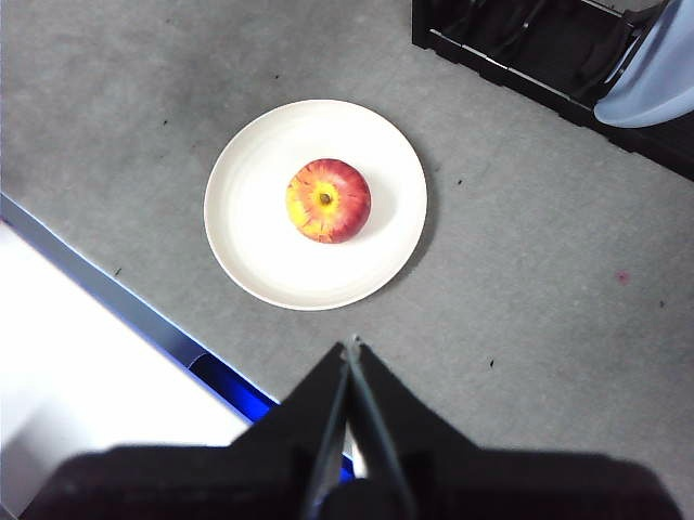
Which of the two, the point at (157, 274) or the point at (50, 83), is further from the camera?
the point at (50, 83)

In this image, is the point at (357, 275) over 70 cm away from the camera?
no

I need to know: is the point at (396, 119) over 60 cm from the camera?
no

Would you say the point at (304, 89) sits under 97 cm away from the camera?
yes

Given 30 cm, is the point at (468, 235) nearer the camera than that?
no

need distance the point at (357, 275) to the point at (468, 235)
10.7 cm

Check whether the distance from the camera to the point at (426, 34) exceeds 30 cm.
yes

